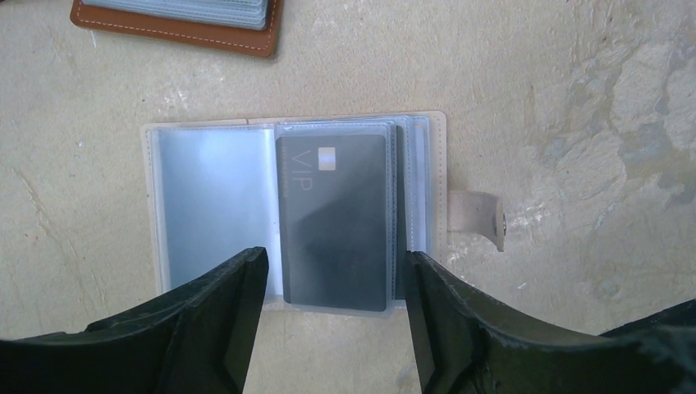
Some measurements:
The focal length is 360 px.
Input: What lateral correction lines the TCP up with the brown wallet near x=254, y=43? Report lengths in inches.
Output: left 1.6
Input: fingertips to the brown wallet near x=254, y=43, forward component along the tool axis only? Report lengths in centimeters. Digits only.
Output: 9.3
